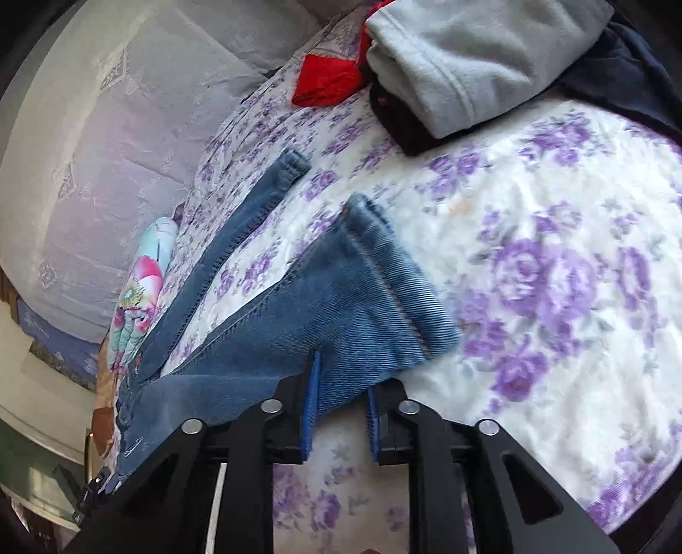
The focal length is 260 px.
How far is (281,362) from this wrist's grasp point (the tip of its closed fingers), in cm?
3.5

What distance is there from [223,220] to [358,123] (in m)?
0.31

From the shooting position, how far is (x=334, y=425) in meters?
0.11

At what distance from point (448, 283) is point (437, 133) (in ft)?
0.35

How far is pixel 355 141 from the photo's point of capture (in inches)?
9.93

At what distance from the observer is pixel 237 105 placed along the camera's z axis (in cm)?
59.2

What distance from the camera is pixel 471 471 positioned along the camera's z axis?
57mm

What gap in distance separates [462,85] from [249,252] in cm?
26.5

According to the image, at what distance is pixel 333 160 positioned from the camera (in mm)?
263

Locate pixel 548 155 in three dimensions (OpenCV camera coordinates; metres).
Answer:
(0.106, -0.069, 0.090)

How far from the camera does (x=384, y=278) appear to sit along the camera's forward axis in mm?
112

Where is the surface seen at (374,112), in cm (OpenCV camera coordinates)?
(3.7, -20.2, 24.8)

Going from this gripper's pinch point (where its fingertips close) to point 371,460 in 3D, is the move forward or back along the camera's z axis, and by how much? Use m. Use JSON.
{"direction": "back", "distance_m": 0.035}

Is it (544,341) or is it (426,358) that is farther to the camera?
(426,358)

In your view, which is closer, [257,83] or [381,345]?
[381,345]

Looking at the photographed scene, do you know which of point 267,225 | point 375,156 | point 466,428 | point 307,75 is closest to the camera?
point 466,428

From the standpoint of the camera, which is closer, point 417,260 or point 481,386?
point 481,386

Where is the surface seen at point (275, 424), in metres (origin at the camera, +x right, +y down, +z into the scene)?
(-0.020, 0.041, 0.071)

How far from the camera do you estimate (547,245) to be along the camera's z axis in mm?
80

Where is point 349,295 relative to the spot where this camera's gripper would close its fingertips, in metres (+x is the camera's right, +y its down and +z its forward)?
(0.002, -0.034, -0.007)

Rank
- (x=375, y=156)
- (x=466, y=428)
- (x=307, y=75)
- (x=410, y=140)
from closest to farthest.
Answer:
(x=466, y=428), (x=410, y=140), (x=375, y=156), (x=307, y=75)

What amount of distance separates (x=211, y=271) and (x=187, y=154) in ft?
2.00

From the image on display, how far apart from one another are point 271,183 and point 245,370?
0.24 metres

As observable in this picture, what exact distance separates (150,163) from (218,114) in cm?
29.7

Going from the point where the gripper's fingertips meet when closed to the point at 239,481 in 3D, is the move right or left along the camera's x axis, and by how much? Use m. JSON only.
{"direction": "left", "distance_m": 0.025}

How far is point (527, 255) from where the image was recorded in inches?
3.36

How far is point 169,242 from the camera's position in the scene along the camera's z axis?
0.72 m
